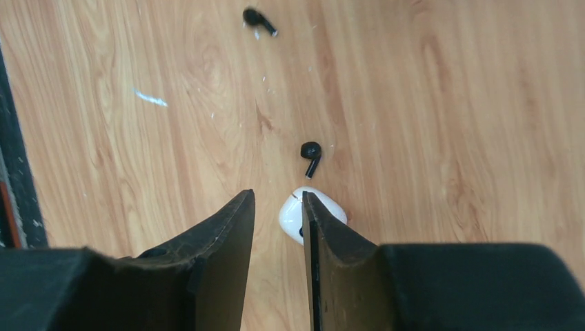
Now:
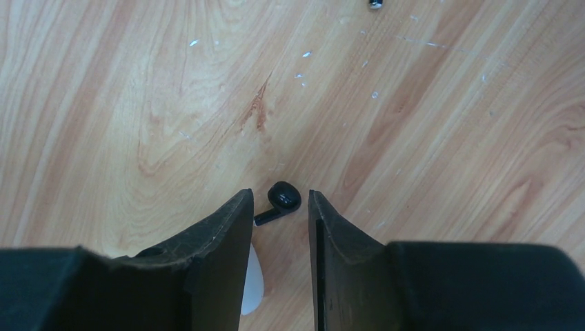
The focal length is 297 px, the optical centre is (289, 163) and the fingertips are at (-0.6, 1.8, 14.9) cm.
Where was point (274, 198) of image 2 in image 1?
[307, 156]
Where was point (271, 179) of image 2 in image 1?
[297, 148]
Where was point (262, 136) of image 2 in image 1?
[275, 131]
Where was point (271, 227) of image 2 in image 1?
[318, 173]
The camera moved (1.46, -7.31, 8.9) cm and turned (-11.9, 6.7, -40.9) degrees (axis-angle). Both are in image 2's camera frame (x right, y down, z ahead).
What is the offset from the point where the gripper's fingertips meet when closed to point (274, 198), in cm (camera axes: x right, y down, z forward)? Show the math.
Same point in image 1: (307, 156)
Lens distortion: small
Without the rotation = (307, 156) rotated by (11.9, -6.7, 40.9) degrees = (297, 100)
Shift in y = 100 - 198 = -98 px
Pixels from centre = 100 - 163 = -63 px
Depth = (focal length * move down - pixels from centre * move ahead) / shift = (297 * (-7.31) - (-63) * 8.9) / (-98) = (-2171.07 - (-560.7)) / (-98) = -1610.37 / (-98) = 16.4 cm
Right of the camera = (x - centre x) * depth / focal length = (274 - 289) * 16.4 / 297 = -0.8 cm
Down from the camera = (y - centre y) * depth / focal length = (198 - 163) * 16.4 / 297 = 1.9 cm
From the fingertips = (right, down, depth) - fingertips = (-0.8, 1.9, 16.4) - (-0.6, 1.8, 14.9) = (-0.2, 0.1, 1.5) cm
Between the fingers? maybe
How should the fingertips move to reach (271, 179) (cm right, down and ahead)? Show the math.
Same point in image 1: (297, 148)
Lens distortion: small
Without the rotation = (297, 148) rotated by (11.9, -6.7, 40.9) degrees = (295, 87)
Shift in y = 87 - 179 = -92 px
Pixels from centre = 87 - 163 = -76 px
Depth = (focal length * move down - pixels from centre * move ahead) / shift = (297 * (-7.31) - (-76) * 8.9) / (-92) = (-2171.07 - (-676.4)) / (-92) = -1494.67 / (-92) = 16.2 cm
Right of the camera = (x - centre x) * depth / focal length = (271 - 289) * 16.2 / 297 = -1.0 cm
Down from the camera = (y - centre y) * depth / focal length = (179 - 163) * 16.2 / 297 = 0.9 cm
From the fingertips = (right, down, depth) - fingertips = (-1.0, 0.9, 16.2) - (-0.6, 1.8, 14.9) = (-0.4, -0.9, 1.3) cm
Between the fingers? no
